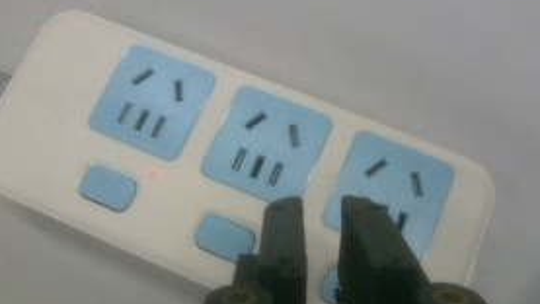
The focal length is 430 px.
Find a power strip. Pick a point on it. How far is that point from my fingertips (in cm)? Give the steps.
Where the fingertips would meet: at (317, 227), depth: about 11.2 cm
Power strip: at (47, 135), depth: about 13.9 cm
Forward = object depth - fingertip depth = 13.9 - 11.2 = 2.7 cm
Right of the fingertips: about -8.6 cm
Down from the fingertips: about -2.9 cm
Distance = sqrt(forward^2 + right^2 + down^2) = sqrt(2.7^2 + (-8.6)^2 + (-2.9)^2) = 9.5 cm
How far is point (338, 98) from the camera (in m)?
0.171
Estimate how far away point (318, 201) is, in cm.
13.2
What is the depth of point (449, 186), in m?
0.133
